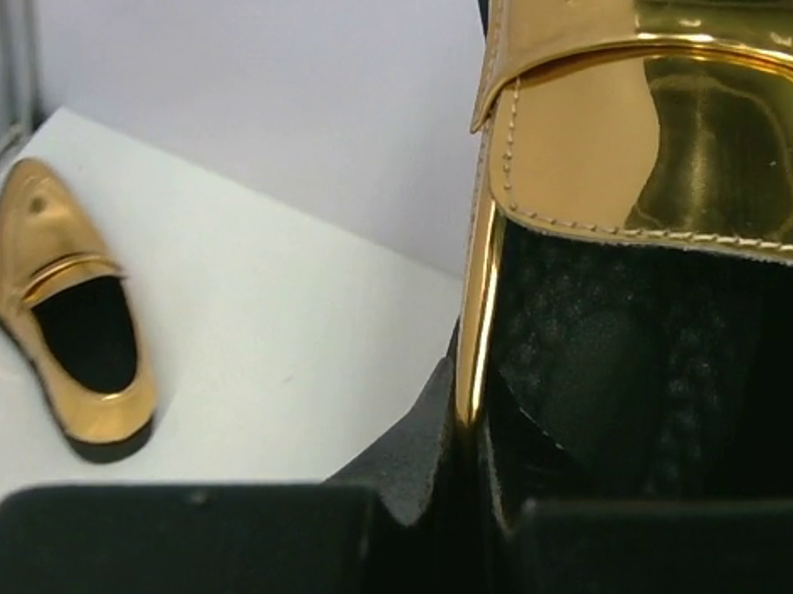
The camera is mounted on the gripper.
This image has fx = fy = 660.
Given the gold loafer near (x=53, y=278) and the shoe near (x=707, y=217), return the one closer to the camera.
the shoe
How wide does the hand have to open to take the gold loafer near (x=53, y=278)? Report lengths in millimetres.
94 mm
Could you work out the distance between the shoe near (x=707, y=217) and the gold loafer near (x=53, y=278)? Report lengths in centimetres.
57.7 cm
